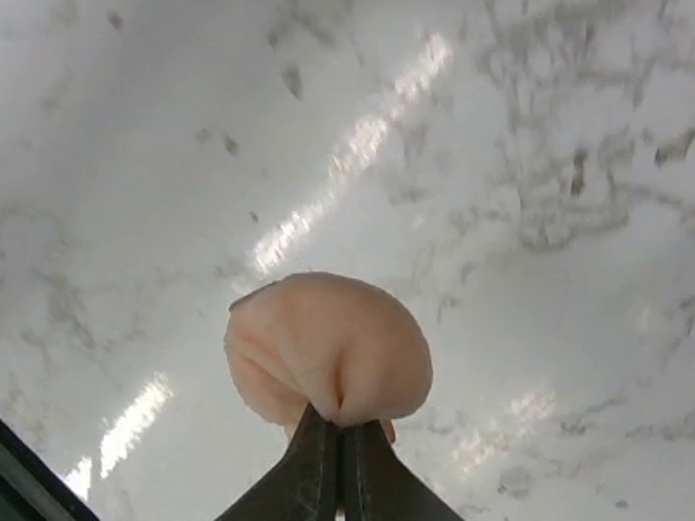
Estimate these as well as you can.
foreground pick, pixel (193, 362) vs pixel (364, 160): pixel (364, 160)
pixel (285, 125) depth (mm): 248
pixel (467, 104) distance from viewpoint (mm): 227
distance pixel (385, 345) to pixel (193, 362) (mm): 164
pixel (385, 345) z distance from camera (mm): 134
